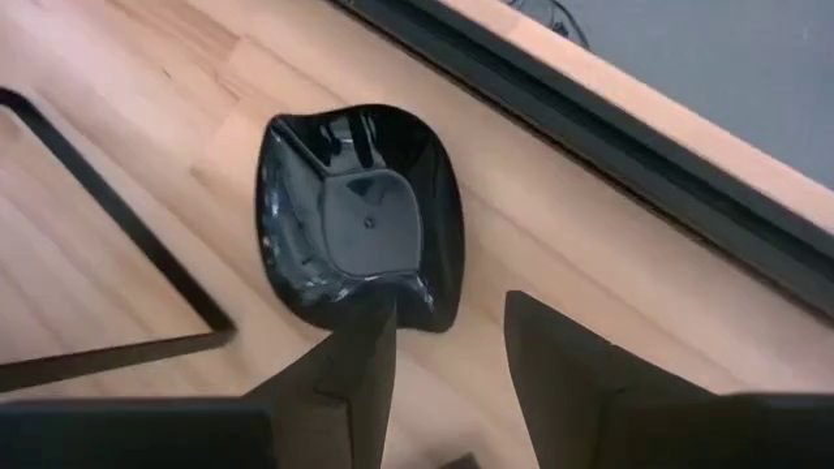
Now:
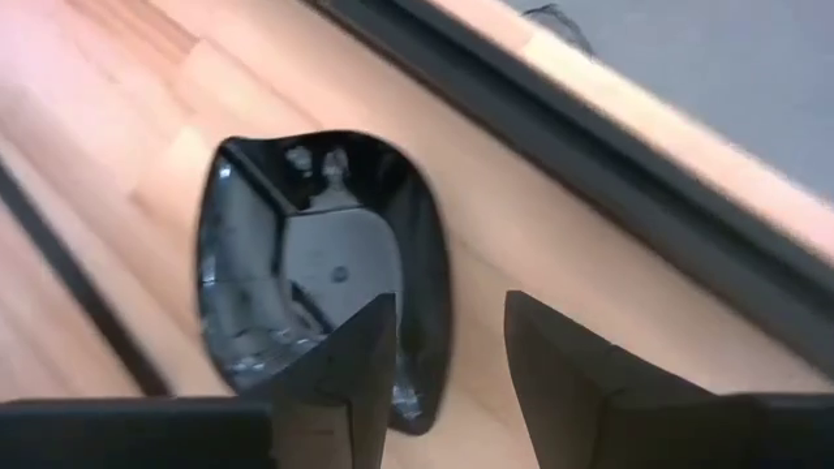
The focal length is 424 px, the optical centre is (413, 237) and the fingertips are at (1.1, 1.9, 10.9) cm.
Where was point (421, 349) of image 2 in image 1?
[440, 275]
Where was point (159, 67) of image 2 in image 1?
[206, 61]
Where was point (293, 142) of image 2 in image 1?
[328, 117]
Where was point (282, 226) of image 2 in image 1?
[322, 183]
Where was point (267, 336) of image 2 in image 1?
[324, 265]
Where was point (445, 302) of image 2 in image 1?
[459, 243]
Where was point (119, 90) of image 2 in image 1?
[172, 83]
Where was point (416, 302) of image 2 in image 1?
[434, 241]
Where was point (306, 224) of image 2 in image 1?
[342, 182]
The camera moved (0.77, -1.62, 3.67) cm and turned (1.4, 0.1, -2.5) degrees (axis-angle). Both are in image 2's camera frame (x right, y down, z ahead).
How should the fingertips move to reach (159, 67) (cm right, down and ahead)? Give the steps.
In image 1: (206, 61)
Lens distortion: small
Corrected for the turn = (206, 61) rotated by (-1.4, -0.1, 2.5) degrees = (215, 64)
Parallax in x = 215 - 159 = 56 px
Pixels from centre = 215 - 413 = -198 px
Depth = (focal length * move right - pixels from centre * move ahead) / parallax = (424 * 0.77 - (-198) * 3.67) / 56 = (326.48 - (-726.66)) / 56 = 1053.14 / 56 = 18.8 cm
Right of the camera ~ -11.4 cm
Down from the camera ~ -7.7 cm
From the fingertips = (right, down, depth) - fingertips = (-11.4, -7.7, 18.8) - (1.1, 1.9, 10.9) = (-12.5, -9.6, 7.9) cm
Is that point where the fingertips would close? no
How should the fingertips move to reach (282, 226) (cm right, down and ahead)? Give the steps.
In image 1: (322, 183)
Lens distortion: small
Corrected for the turn = (322, 183) rotated by (-1.4, -0.1, 2.5) degrees = (324, 190)
Parallax in x = 324 - 282 = 42 px
Pixels from centre = 324 - 413 = -89 px
Depth = (focal length * move right - pixels from centre * move ahead) / parallax = (424 * 0.77 - (-89) * 3.67) / 42 = (326.48 - (-326.63)) / 42 = 653.11 / 42 = 15.6 cm
Right of the camera = (x - centre x) * depth / focal length = (282 - 413) * 15.6 / 424 = -4.8 cm
Down from the camera = (y - centre y) * depth / focal length = (226 - 237) * 15.6 / 424 = -0.4 cm
From the fingertips = (right, down, depth) - fingertips = (-4.8, -0.4, 15.6) - (1.1, 1.9, 10.9) = (-5.9, -2.3, 4.7) cm
Is that point where the fingertips would close? no
